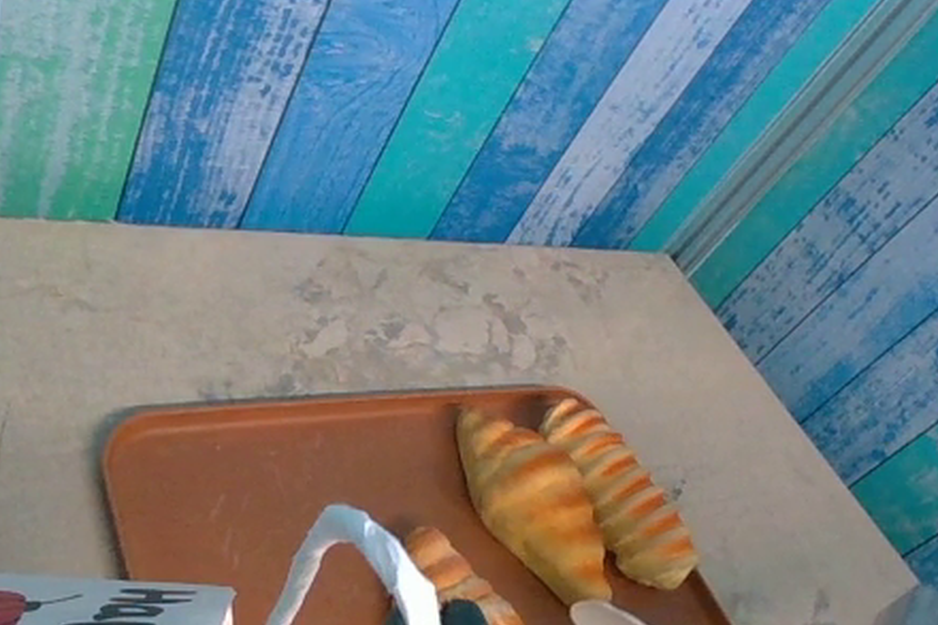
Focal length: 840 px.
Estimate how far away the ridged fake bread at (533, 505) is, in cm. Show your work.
True size ≈ 6.5 cm
Opposite edges: (486, 524), (581, 486)
Apparent size = √((581 − 486)² + (524 − 486)²) = 102 px
Depth = focal length × true size ÷ apparent size = 840 × 6.5 ÷ 102 = 53.5 cm
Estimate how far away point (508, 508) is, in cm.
51.1
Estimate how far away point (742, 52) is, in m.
0.756
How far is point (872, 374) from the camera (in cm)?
82.4
